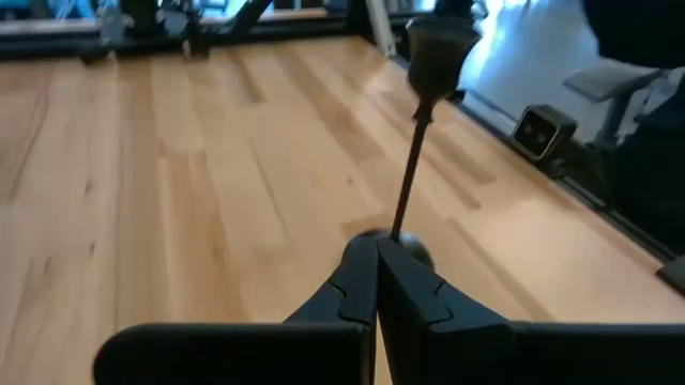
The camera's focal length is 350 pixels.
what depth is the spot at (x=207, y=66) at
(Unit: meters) Approximately 0.516 m.
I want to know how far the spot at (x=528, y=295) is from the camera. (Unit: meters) 0.253 m, roughly.
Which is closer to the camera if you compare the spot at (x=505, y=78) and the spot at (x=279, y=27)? The closer one is the spot at (x=279, y=27).
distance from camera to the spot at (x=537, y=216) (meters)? Approximately 0.317 m.
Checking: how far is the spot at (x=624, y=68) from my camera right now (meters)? Approximately 0.782 m.
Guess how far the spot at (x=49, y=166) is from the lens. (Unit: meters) Approximately 0.327 m.
